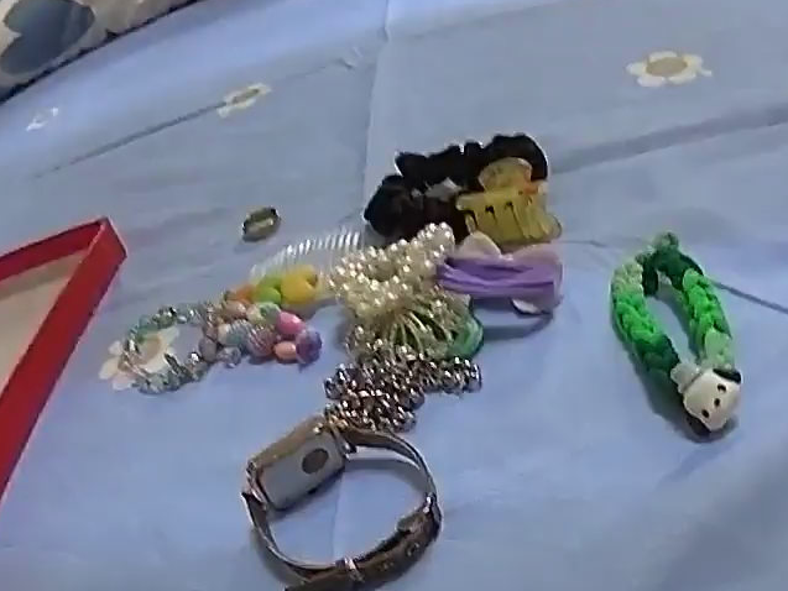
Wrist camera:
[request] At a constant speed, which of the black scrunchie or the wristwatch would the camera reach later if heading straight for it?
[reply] The black scrunchie
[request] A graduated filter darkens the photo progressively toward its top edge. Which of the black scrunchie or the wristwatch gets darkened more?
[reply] The black scrunchie
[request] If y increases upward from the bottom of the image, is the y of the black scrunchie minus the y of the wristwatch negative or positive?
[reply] Positive
